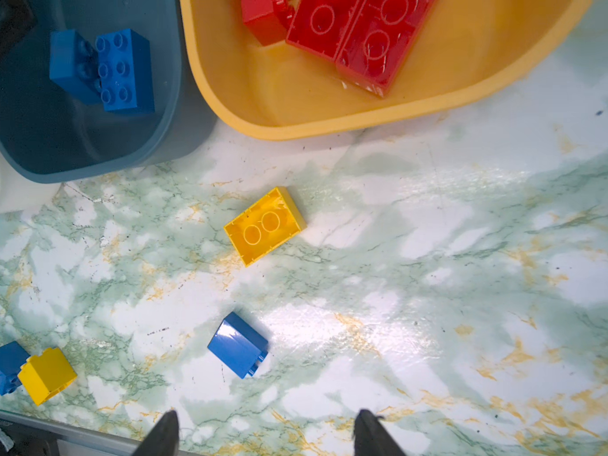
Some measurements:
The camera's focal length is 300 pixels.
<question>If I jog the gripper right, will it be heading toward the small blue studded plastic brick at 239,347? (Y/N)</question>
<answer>N</answer>
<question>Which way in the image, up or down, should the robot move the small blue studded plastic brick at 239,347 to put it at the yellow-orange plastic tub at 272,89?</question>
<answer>Up</answer>
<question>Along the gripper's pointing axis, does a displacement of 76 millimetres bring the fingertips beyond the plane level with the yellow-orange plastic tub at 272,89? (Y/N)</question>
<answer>N</answer>
